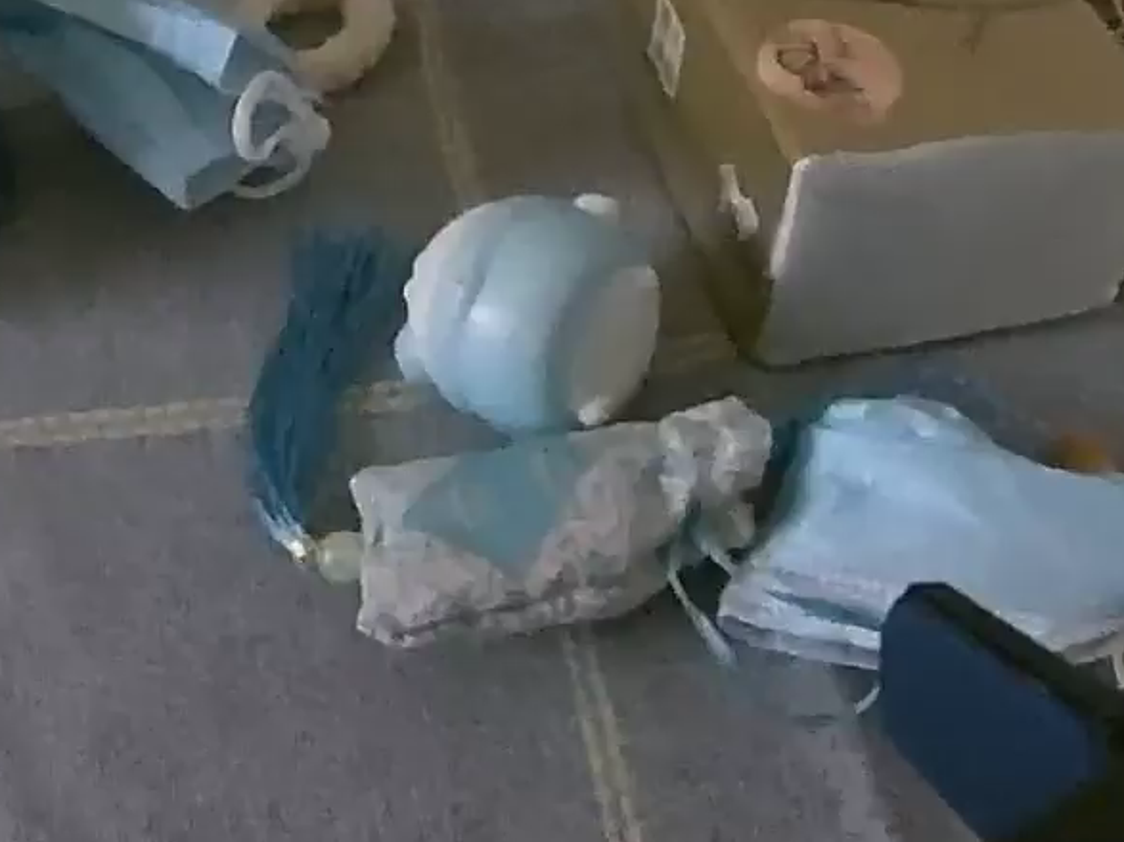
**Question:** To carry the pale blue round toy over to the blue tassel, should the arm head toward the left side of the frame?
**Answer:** Yes

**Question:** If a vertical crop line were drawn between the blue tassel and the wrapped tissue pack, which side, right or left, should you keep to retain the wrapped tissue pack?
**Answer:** Right

